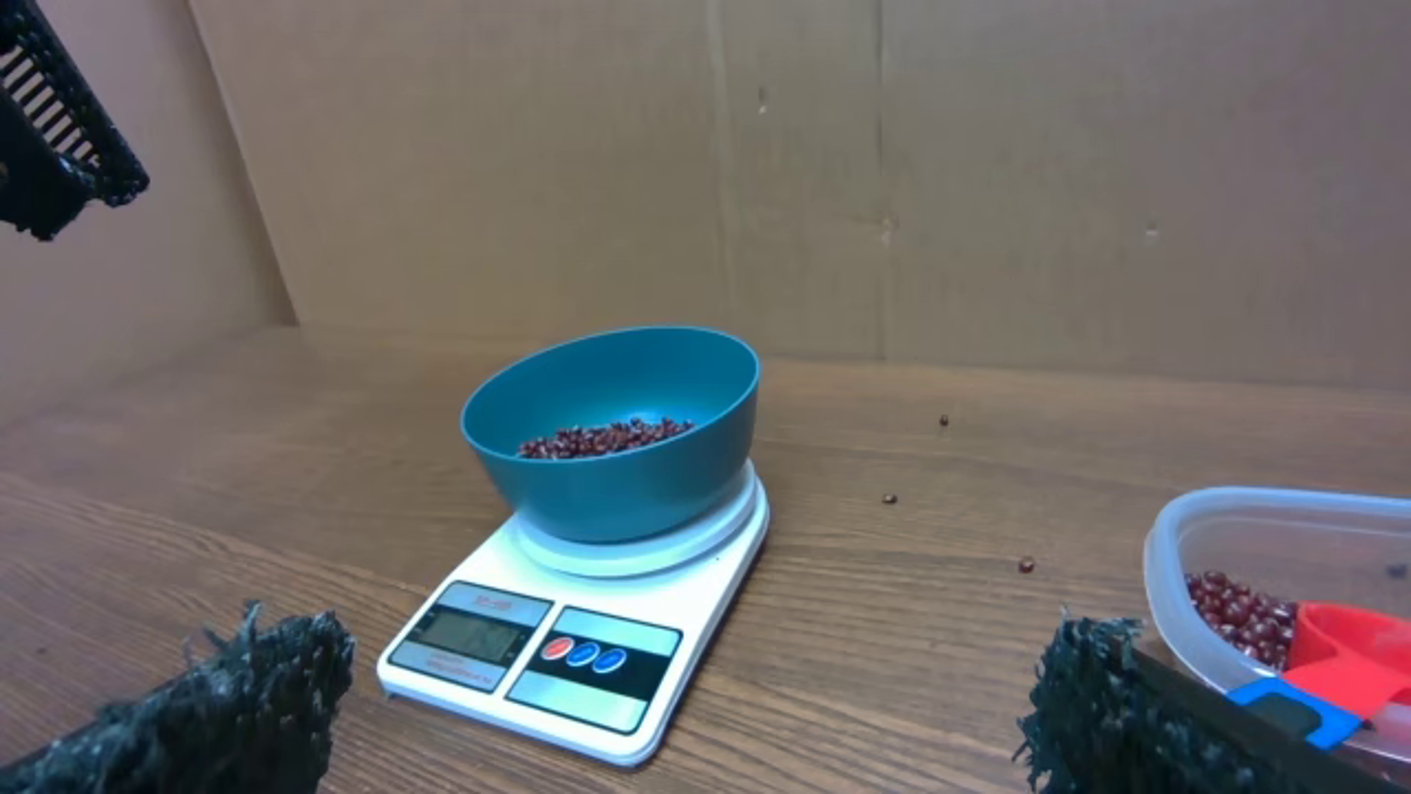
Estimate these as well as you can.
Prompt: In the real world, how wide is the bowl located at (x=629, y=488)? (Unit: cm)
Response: That'd be about 13.6 cm.

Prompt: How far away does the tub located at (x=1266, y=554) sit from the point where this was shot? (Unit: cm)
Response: Close to 28.7 cm.

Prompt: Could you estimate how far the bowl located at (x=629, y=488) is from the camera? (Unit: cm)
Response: Roughly 34.0 cm from the viewpoint.

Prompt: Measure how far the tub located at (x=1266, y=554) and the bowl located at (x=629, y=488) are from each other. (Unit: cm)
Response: I get 26.9 cm.

